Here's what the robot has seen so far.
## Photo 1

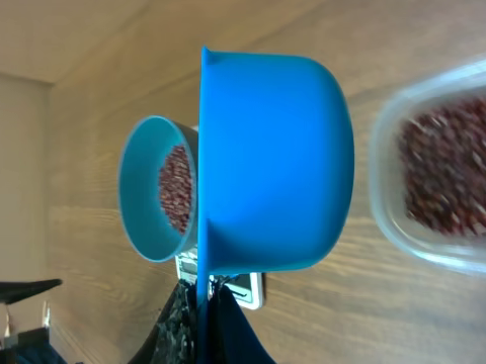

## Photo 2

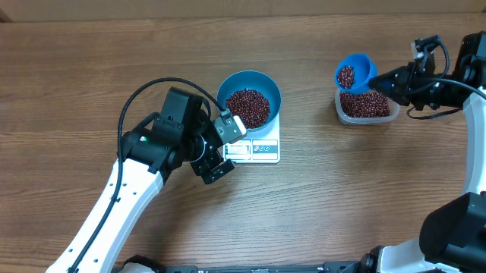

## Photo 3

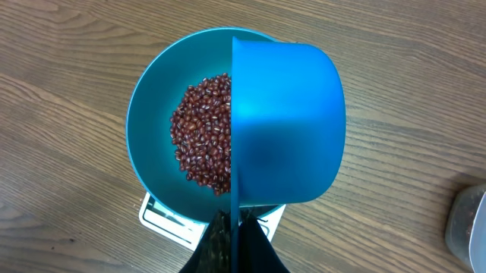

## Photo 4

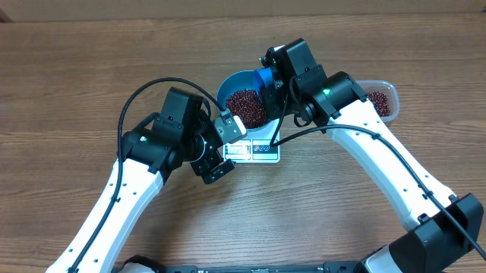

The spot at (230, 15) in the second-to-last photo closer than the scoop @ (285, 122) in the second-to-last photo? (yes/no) No.
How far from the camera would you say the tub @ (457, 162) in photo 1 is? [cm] That's 23 cm.
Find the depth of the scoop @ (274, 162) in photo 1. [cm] Its depth is about 9 cm.
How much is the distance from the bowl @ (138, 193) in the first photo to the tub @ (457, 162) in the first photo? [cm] Somewhere around 35 cm.
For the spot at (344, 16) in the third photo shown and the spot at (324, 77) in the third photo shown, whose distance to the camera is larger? The spot at (344, 16) in the third photo shown is further.
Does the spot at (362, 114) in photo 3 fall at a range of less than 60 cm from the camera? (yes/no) Yes.
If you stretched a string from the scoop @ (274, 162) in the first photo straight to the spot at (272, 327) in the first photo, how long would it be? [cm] Estimated: 34 cm.
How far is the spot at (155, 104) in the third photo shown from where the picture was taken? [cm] It's roughly 24 cm from the lens.
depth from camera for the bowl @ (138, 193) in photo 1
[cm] It's roughly 44 cm from the lens.
